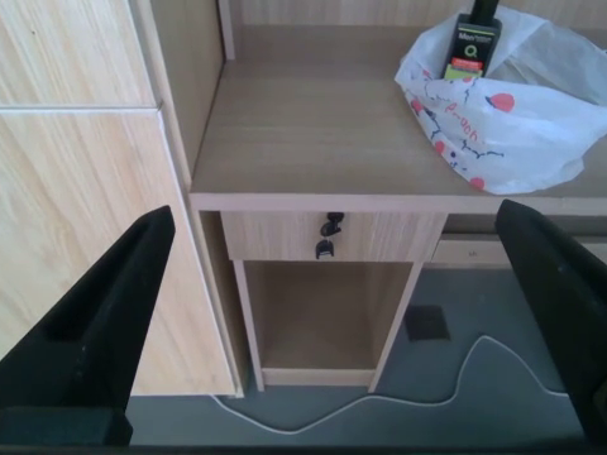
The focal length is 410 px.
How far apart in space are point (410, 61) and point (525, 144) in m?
0.227

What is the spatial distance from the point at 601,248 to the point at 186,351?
0.695 metres

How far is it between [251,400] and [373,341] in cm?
33.5

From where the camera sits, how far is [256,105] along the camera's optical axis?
0.598 m

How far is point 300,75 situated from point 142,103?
12.81 inches

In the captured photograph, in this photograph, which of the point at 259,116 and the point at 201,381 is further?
the point at 201,381

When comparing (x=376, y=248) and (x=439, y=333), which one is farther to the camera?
(x=439, y=333)

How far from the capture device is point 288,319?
3.331ft

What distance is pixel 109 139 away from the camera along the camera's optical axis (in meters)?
0.420

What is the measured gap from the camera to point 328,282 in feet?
3.552

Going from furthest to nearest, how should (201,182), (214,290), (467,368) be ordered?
(467,368), (214,290), (201,182)

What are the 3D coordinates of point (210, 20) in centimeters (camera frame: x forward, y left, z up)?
(56.9, 12.6, 28.0)

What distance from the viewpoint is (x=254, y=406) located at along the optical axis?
0.998 m

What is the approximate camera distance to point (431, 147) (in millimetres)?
541

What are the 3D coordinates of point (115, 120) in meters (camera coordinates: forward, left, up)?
(0.404, 0.183, 0.103)

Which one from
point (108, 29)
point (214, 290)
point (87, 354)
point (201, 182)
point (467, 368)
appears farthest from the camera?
point (467, 368)

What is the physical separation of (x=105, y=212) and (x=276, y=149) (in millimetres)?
223

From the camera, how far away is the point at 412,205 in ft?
1.604

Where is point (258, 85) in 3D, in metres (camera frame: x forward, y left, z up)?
(0.633, 0.068, 0.213)

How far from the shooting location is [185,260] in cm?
57.0

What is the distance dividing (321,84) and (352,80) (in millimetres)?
48

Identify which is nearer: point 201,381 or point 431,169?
point 431,169

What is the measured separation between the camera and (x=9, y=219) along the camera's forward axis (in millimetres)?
510
